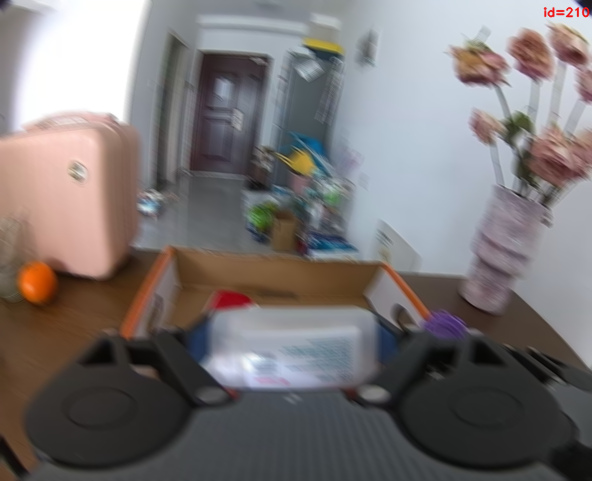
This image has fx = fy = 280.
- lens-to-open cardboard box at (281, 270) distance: 398 millimetres
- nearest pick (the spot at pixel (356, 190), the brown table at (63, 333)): The brown table at (63, 333)
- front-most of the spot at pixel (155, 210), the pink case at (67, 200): The pink case at (67, 200)
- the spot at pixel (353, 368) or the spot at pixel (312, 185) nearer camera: The spot at pixel (353, 368)
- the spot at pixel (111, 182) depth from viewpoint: 307 millimetres
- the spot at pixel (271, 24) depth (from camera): 3186 millimetres
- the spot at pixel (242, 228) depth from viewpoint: 2618 millimetres
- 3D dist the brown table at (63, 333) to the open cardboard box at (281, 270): 322 millimetres
